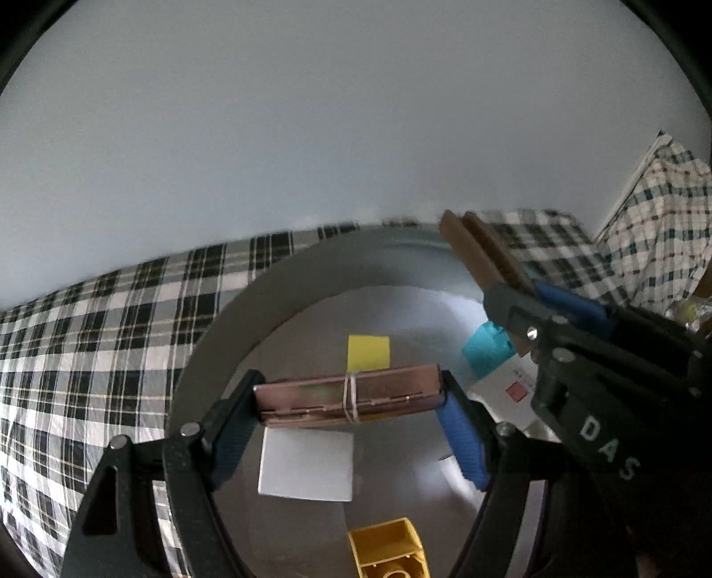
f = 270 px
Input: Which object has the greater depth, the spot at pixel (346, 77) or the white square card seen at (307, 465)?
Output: the spot at pixel (346, 77)
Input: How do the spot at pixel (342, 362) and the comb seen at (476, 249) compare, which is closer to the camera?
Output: the comb seen at (476, 249)
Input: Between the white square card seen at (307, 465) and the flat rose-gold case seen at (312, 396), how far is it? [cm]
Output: 3.1 centimetres
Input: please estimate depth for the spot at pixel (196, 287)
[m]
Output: 0.227 metres
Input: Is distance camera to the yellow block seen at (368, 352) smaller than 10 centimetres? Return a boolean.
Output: false
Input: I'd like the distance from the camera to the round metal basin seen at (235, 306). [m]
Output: 0.139 metres
